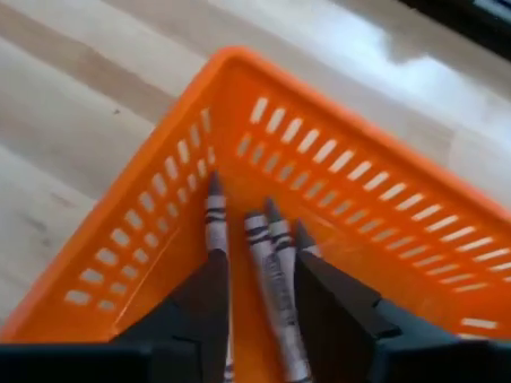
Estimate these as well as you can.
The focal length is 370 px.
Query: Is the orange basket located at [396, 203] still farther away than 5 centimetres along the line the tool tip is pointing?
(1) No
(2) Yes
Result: (1) No
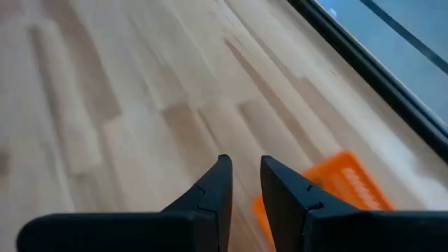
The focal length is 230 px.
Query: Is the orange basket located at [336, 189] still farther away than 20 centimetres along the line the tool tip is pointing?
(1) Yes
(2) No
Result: (2) No
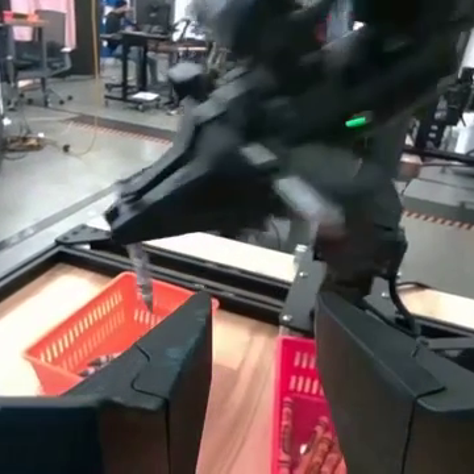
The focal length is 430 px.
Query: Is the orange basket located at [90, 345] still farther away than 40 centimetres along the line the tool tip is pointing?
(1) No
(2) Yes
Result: (1) No
